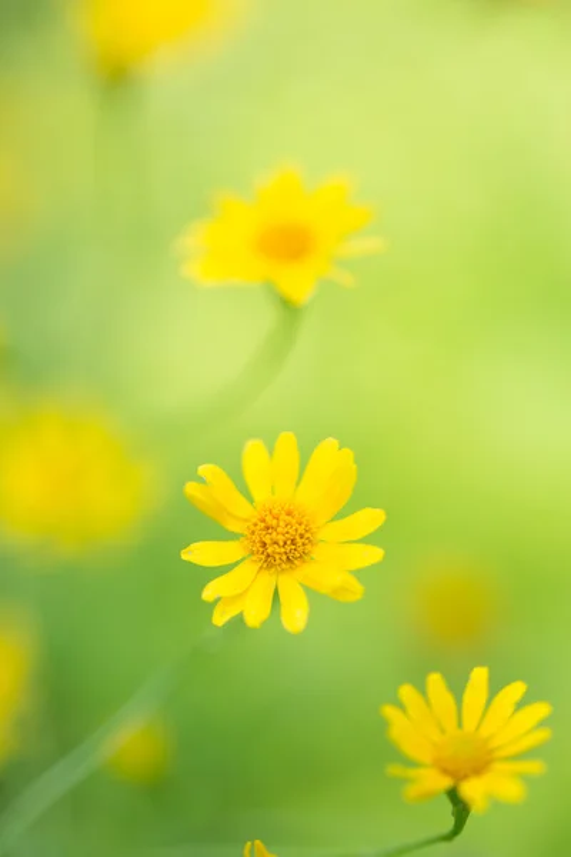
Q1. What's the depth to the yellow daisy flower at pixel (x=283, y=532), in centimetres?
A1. The camera is 17.0 cm from the yellow daisy flower at pixel (x=283, y=532).

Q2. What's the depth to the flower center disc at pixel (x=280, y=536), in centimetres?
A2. The camera is 17.1 cm from the flower center disc at pixel (x=280, y=536).

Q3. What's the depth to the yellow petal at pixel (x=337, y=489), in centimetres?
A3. The camera is 16.7 cm from the yellow petal at pixel (x=337, y=489).

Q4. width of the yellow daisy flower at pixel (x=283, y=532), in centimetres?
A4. Just about 2.3 cm.

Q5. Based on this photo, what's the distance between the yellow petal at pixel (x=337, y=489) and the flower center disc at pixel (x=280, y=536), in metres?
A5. About 0.009 m, straight-line.

